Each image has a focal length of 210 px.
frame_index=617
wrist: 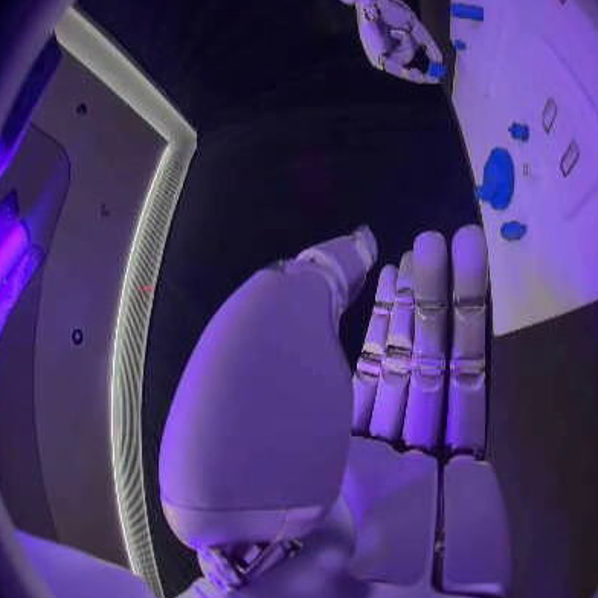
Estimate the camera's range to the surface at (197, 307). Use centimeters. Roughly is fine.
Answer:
About 90 cm.
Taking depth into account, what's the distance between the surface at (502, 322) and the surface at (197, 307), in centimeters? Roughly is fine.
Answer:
101 cm or so.
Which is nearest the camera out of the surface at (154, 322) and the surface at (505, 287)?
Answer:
The surface at (505, 287) sits closer.
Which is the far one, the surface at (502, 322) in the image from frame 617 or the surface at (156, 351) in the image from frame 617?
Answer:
It's the surface at (156, 351) in the image from frame 617.
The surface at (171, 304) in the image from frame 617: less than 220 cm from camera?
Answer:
Yes.
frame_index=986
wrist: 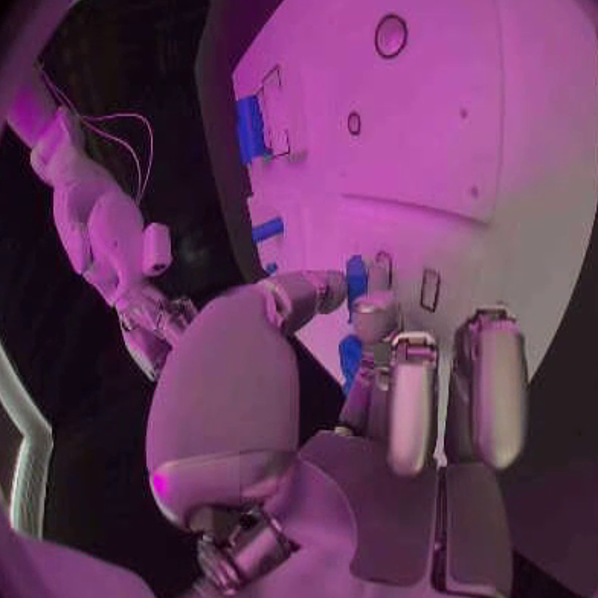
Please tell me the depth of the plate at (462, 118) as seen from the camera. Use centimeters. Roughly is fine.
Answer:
Approximately 6 cm.
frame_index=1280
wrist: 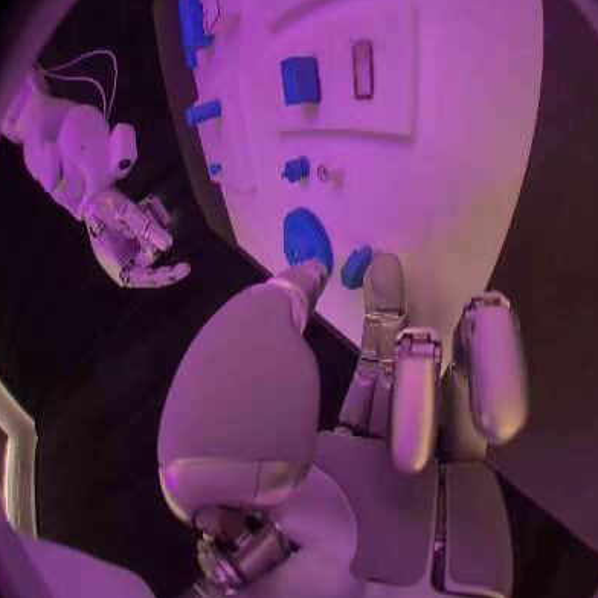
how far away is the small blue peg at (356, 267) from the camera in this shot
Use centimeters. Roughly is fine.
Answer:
I'd say 16 cm.
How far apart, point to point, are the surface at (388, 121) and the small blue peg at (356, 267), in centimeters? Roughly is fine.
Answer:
9 cm or so.
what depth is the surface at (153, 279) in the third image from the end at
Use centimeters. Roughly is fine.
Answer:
Its depth is about 111 cm.
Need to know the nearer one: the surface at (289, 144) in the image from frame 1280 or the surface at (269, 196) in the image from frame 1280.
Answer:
The surface at (289, 144) in the image from frame 1280 is in front.
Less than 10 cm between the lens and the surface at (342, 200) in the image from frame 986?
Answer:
No.
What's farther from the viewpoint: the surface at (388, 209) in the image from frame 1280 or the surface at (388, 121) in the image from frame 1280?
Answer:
The surface at (388, 209) in the image from frame 1280 is deeper.
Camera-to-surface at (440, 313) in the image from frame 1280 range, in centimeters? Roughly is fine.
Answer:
Around 14 cm.
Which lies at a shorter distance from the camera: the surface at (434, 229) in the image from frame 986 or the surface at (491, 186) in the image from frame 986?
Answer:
It looks like the surface at (491, 186) in the image from frame 986 is nearer.
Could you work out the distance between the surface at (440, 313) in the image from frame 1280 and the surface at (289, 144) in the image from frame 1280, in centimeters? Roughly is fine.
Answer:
I get 19 cm.
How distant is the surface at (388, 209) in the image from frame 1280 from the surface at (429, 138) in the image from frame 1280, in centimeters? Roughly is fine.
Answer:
I get 5 cm.
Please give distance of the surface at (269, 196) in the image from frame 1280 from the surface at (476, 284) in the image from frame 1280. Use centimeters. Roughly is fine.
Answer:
Best guess: 24 cm.
